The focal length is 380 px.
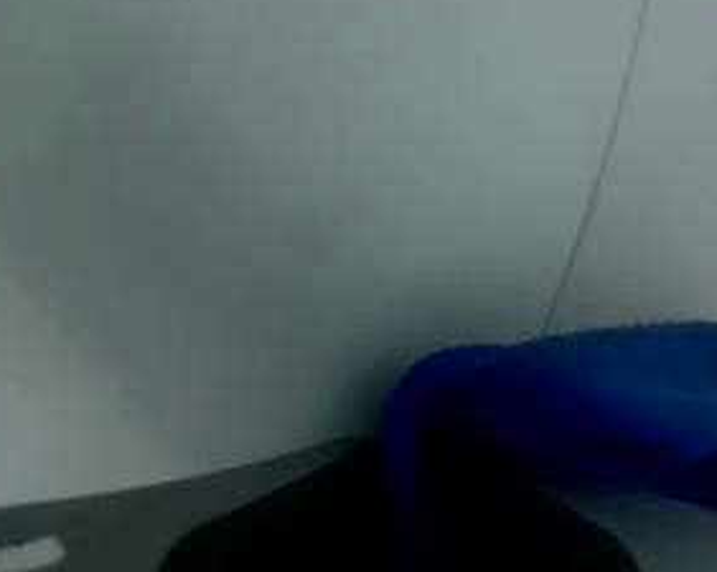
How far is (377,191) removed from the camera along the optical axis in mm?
80

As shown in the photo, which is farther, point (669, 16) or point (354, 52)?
point (669, 16)

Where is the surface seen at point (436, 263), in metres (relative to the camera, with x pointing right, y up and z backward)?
(0.020, 0.006, -0.099)

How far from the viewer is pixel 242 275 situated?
2.91 inches

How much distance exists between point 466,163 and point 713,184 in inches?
3.30

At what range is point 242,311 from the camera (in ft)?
0.255

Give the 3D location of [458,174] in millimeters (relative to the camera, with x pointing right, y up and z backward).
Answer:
(24, 27, -88)

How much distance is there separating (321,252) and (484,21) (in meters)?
0.063

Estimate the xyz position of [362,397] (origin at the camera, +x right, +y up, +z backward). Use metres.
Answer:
(0.001, -0.032, -0.109)

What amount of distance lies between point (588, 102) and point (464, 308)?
7.8cm

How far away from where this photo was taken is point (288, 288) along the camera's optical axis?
8.0cm

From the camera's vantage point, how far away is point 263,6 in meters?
0.053

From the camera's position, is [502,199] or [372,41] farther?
[502,199]

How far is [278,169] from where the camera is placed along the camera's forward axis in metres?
0.068

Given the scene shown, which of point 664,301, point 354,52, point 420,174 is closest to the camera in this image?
point 354,52

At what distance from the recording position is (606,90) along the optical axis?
101 millimetres

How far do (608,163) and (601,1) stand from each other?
2.25 inches

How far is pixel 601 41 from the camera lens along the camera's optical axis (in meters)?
0.090

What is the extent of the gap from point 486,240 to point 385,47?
6.1 cm

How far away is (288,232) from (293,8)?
4.0cm

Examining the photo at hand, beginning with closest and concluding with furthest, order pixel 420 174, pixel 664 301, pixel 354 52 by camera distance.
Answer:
pixel 354 52, pixel 420 174, pixel 664 301

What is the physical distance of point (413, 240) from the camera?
0.299 feet
